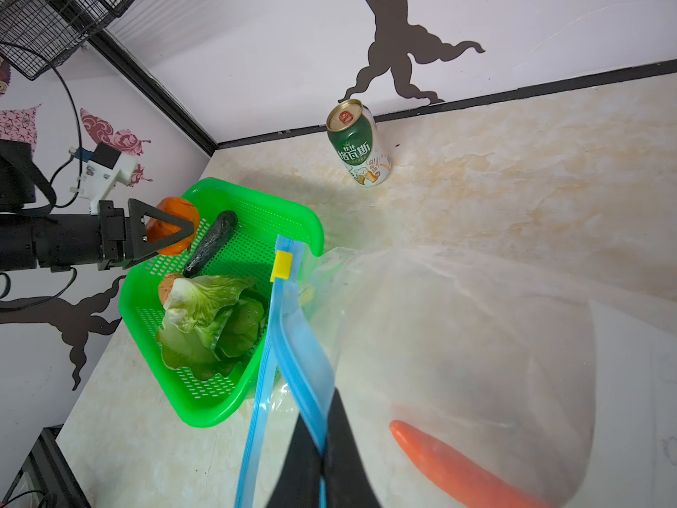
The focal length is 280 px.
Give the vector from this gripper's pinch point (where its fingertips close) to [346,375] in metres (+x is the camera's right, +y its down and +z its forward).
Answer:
(0.016, 0.088, 0.251)

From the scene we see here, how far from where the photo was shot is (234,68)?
1.861 feet

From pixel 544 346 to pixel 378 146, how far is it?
0.29m

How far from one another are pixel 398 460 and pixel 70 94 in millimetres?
840

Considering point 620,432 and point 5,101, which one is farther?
point 5,101

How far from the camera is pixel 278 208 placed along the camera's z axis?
39.2 centimetres

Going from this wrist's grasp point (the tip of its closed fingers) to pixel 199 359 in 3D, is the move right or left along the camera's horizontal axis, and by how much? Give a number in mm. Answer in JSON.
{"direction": "left", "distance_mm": 172}

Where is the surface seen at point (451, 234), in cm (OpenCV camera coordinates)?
(14.0, -2.4, 36.4)

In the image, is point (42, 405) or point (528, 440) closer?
point (528, 440)

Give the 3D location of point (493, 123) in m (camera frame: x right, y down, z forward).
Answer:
(0.214, -0.171, 0.404)

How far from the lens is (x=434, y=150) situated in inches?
16.92

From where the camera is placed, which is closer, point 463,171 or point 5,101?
point 463,171

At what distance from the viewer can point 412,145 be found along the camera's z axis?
1.491 ft

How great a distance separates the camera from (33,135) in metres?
0.51

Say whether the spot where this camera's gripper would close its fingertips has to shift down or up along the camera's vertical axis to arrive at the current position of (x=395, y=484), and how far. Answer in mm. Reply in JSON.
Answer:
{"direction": "down", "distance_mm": 159}

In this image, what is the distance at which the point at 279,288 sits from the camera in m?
0.11

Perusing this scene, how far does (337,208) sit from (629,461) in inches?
15.24

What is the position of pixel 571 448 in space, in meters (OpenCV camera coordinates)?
(0.185, 0.144, 0.246)

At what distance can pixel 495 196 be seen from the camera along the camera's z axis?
36.0 cm

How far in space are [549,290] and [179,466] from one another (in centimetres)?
50.4

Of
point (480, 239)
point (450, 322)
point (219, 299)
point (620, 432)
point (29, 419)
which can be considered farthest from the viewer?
point (29, 419)

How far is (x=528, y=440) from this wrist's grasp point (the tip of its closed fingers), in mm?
253

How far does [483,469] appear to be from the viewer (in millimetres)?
262

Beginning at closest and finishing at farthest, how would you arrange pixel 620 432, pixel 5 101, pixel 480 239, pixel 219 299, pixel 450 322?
1. pixel 620 432
2. pixel 450 322
3. pixel 480 239
4. pixel 219 299
5. pixel 5 101

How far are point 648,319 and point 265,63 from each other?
63.0 centimetres

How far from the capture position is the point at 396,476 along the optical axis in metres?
0.29

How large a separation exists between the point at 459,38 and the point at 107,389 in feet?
2.74
